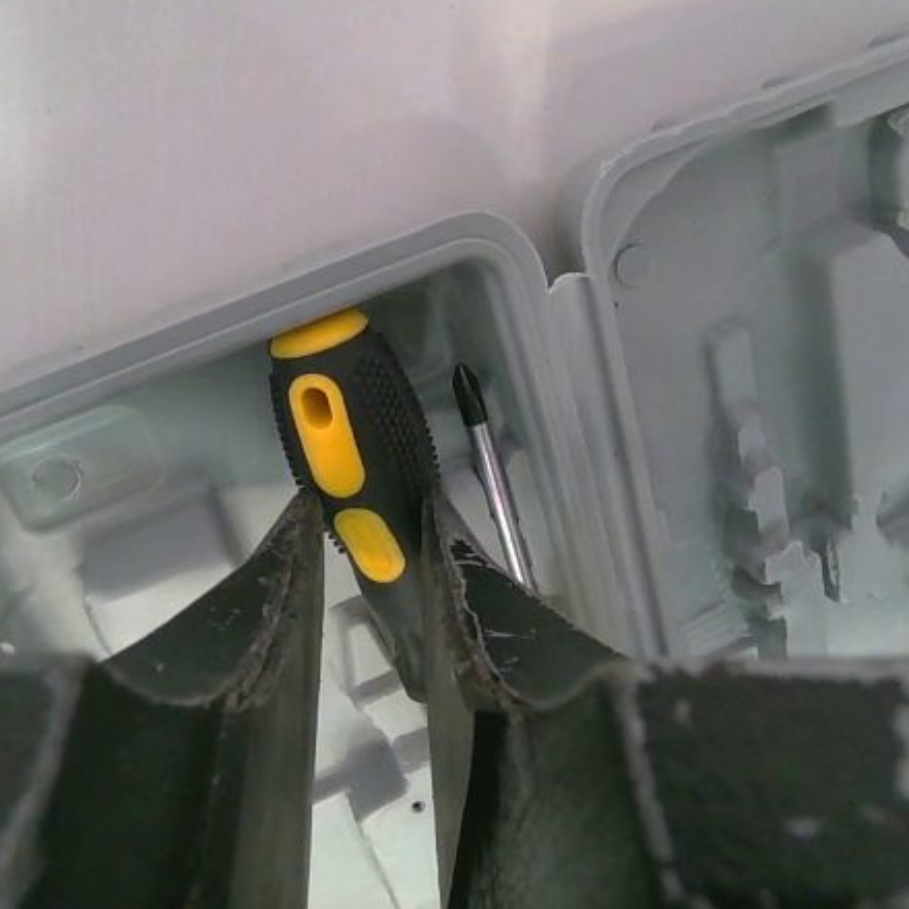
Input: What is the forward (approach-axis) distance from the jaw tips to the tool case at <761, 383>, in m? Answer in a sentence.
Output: Only counting the approach direction, the tool case at <761, 383> is forward of the fingertip plane by 0.039 metres.
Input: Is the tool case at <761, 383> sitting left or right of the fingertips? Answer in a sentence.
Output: To bring the tool in line with the tool case at <761, 383>, nudge it right.
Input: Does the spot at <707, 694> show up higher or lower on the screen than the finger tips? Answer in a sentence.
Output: The spot at <707, 694> is lower in the 2D image.
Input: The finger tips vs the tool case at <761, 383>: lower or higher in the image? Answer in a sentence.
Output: The finger tips are lower in the image.
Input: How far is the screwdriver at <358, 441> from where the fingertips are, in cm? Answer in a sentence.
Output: The gap between the jaw tips and the screwdriver at <358, 441> is about 2.3 centimetres.
